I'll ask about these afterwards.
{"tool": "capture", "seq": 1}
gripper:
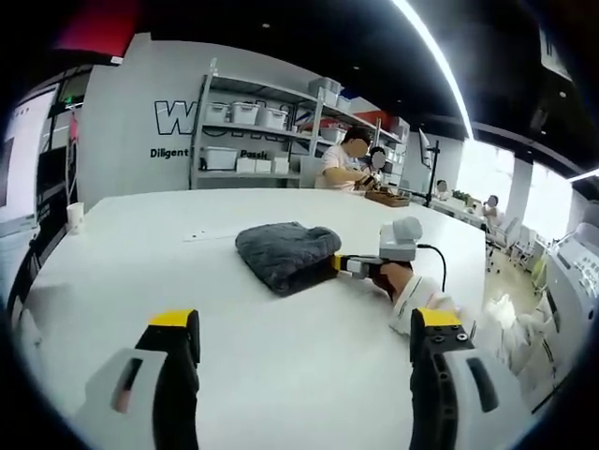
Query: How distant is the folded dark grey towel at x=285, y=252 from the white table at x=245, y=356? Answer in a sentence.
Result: A string stretched from the white table at x=245, y=356 to the folded dark grey towel at x=285, y=252 would measure 18.2 cm.
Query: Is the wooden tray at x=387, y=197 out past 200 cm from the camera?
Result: no
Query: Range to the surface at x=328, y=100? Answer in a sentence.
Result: From where the picture was taken, the surface at x=328, y=100 is about 251.1 cm away.
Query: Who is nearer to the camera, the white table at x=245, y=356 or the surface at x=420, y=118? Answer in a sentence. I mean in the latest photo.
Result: The nearer to the camera, of the white table at x=245, y=356 and the surface at x=420, y=118, is the white table at x=245, y=356.
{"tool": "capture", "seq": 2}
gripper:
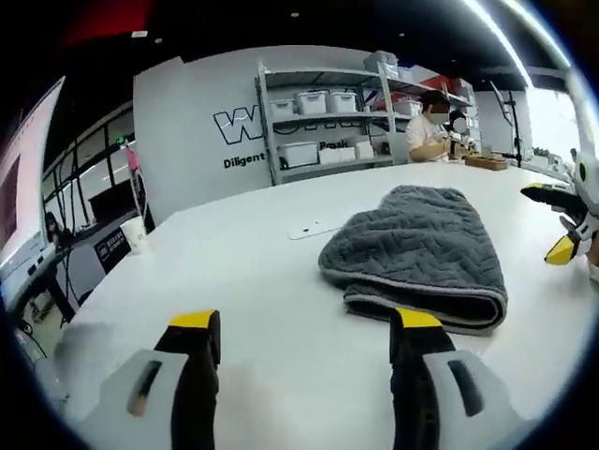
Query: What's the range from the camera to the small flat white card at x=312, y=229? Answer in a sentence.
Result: From where the picture was taken, the small flat white card at x=312, y=229 is about 35.6 cm away.
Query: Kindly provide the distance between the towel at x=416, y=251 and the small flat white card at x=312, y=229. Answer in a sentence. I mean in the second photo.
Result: The straight-line distance between the towel at x=416, y=251 and the small flat white card at x=312, y=229 is 20.3 cm.
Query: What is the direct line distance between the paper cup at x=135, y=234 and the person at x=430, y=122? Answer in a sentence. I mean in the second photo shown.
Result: A string stretched from the paper cup at x=135, y=234 to the person at x=430, y=122 would measure 178.4 cm.
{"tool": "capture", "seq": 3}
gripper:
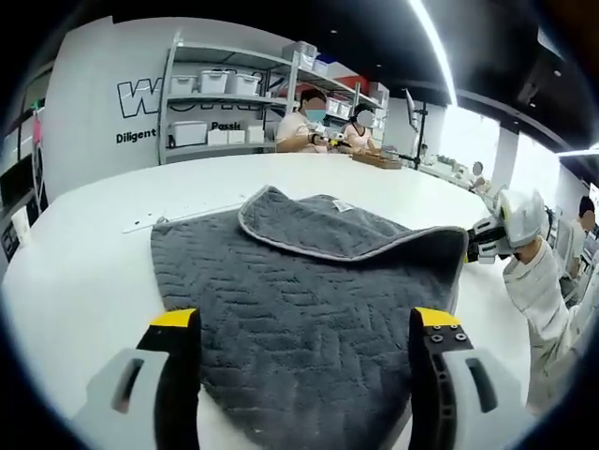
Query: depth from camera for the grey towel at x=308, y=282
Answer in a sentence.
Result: From the lens, the grey towel at x=308, y=282 is about 19.6 cm away.
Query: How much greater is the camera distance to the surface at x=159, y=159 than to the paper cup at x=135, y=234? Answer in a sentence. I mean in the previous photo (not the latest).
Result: With the paper cup at x=135, y=234 set to zero depth, the surface at x=159, y=159 sits at 151.2 cm.
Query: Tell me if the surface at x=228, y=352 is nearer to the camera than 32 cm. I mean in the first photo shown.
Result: yes
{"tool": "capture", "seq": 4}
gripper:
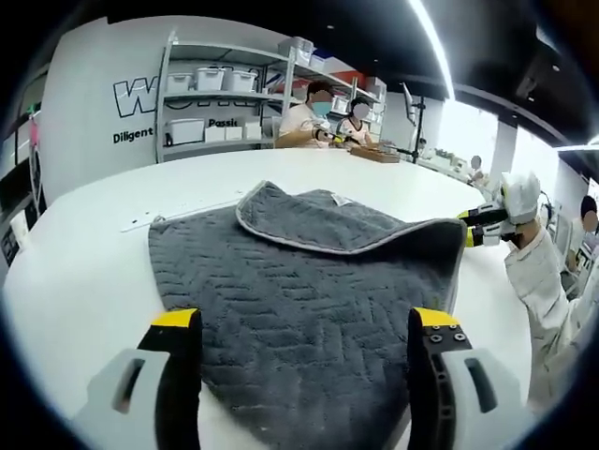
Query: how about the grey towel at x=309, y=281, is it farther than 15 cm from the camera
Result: yes
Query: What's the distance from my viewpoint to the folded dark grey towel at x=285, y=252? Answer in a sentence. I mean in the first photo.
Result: The image puts the folded dark grey towel at x=285, y=252 at a depth of 32.8 cm.
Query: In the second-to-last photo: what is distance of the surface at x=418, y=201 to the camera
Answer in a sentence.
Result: Along the camera's viewing axis, the surface at x=418, y=201 is 55.5 cm out.
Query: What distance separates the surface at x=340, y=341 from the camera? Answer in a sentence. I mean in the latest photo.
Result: From the lens, the surface at x=340, y=341 is about 13.2 cm away.
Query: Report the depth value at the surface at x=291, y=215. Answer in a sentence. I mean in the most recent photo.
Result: The distance between the lens and the surface at x=291, y=215 is 28.1 cm.
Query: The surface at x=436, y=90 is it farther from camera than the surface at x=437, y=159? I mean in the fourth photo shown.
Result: yes
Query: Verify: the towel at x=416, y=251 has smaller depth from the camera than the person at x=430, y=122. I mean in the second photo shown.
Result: yes
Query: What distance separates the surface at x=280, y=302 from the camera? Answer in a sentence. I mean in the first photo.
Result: The estimated depth of the surface at x=280, y=302 from the camera is 30.2 cm.
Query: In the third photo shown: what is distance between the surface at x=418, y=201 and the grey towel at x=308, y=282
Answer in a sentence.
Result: The 3D distance between the surface at x=418, y=201 and the grey towel at x=308, y=282 comes to 52.8 cm.
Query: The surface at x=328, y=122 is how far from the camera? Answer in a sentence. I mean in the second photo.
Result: Relative to the camera, the surface at x=328, y=122 sits at a depth of 249.8 cm.
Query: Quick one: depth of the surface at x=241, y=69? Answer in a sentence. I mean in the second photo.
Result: Looking through the camera, the surface at x=241, y=69 is about 193.1 cm away.
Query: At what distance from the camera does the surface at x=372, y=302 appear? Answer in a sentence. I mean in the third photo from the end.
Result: The surface at x=372, y=302 has a depth from the camera of 16.3 cm.
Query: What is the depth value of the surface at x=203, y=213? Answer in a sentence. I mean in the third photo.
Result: The distance between the lens and the surface at x=203, y=213 is 32.0 cm.
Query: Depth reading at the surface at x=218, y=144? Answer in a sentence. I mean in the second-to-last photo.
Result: Measured from the camera, the surface at x=218, y=144 is 194.4 cm away.
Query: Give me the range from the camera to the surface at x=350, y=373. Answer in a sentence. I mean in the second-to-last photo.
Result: The camera sees the surface at x=350, y=373 at a depth of 11.1 cm.
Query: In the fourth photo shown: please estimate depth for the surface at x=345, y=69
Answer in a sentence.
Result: The camera is separated from the surface at x=345, y=69 by 345.1 cm.
